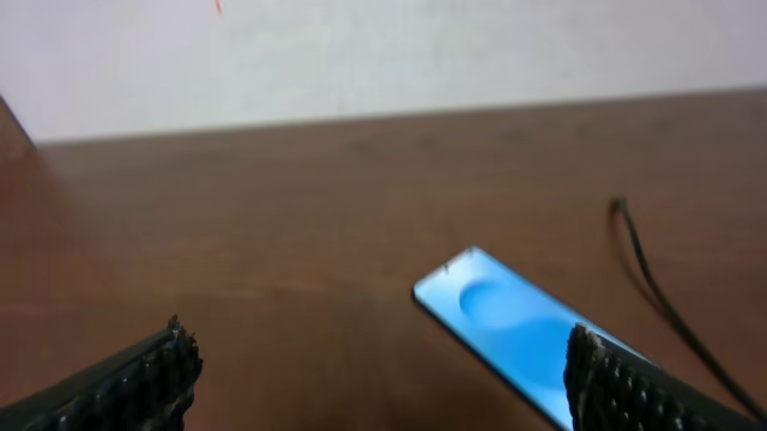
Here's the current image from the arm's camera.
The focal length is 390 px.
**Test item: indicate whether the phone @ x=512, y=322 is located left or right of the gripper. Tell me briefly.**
My answer: right.

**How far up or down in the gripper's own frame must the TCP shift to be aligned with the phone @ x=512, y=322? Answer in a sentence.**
The gripper should go 11.1 cm down.

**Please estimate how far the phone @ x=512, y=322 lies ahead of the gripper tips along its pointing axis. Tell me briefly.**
13.7 cm more.

